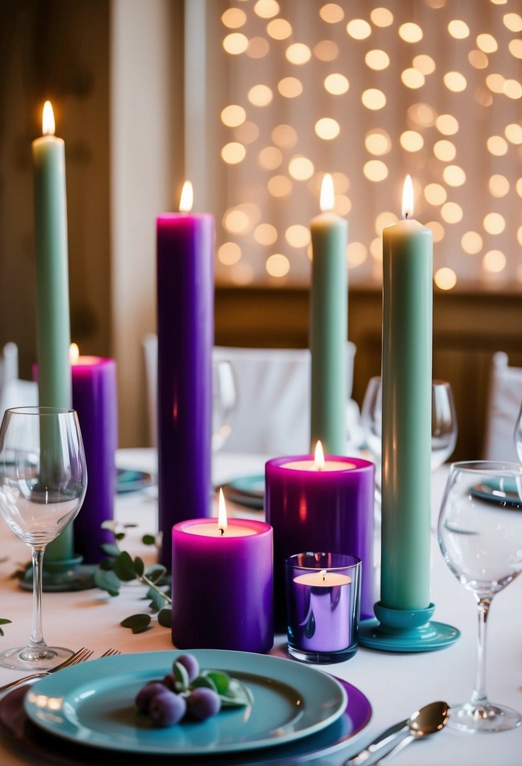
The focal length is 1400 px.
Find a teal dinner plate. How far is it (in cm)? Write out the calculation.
Location: (228, 731)
Edge pixels: (24, 704), (345, 702)
Size in the image = sqrt((345 - 24)^2 + (704 - 702)^2) = 321 px
Real size: about 24.2 cm
Depth = focal length * real size / size in the image = 1400 * 24.2 / 321 = 105.5 cm
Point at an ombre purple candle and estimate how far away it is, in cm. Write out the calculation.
Location: (184, 365)
Edge pixels: (169, 567), (187, 188)
Size in the image = sqrt((187 - 169)^2 + (567 - 188)^2) = 379 px
Real size: about 38.4 cm
Depth = focal length * real size / size in the image = 1400 * 38.4 / 379 = 141.8 cm
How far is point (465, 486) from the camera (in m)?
1.10
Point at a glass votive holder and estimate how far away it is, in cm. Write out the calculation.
Location: (323, 606)
Edge pixels: (322, 662), (323, 553)
Size in the image = sqrt((323 - 322)^2 + (662 - 553)^2) = 109 px
Real size: about 9.3 cm
Depth = focal length * real size / size in the image = 1400 * 9.3 / 109 = 119.4 cm
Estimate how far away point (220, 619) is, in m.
1.20
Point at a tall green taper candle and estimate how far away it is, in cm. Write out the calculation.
Location: (51, 285)
Edge pixels: (47, 101), (59, 557)
Size in the image = sqrt((59 - 47)^2 + (557 - 101)^2) = 456 px
Real size: about 47.0 cm
Depth = focal length * real size / size in the image = 1400 * 47.0 / 456 = 144.3 cm
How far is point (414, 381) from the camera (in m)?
1.25
